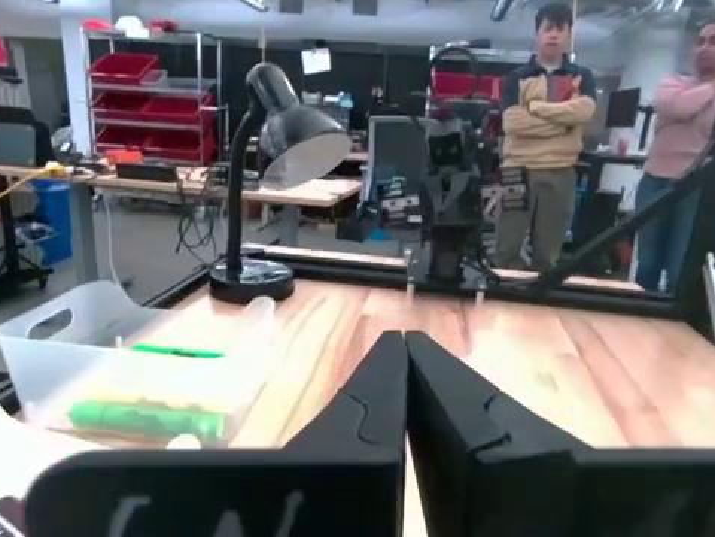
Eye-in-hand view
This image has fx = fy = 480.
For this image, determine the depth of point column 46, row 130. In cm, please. Around 249.3cm.
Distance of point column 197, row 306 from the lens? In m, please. Around 0.664m.
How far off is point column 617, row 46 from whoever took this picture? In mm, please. Around 3777mm.
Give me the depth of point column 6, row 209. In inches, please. Around 109.0in.
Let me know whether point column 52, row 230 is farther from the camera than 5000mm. No.
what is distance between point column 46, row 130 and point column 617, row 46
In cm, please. Around 401.9cm.
